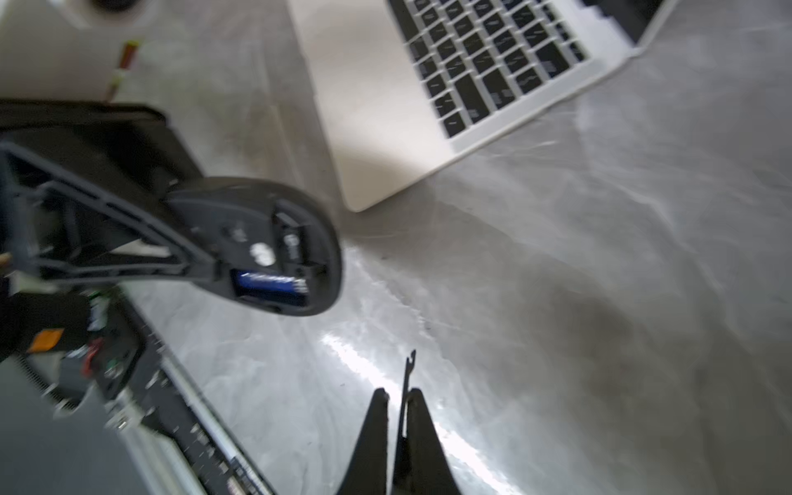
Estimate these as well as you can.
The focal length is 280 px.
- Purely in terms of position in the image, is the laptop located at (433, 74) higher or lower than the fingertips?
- The laptop located at (433, 74) is higher in the image.
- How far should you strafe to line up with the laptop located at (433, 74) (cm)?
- I'd say 3.0 centimetres to the right.
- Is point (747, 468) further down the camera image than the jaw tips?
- Yes.
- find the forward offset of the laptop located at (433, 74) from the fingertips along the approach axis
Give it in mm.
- Approx. 197 millimetres.
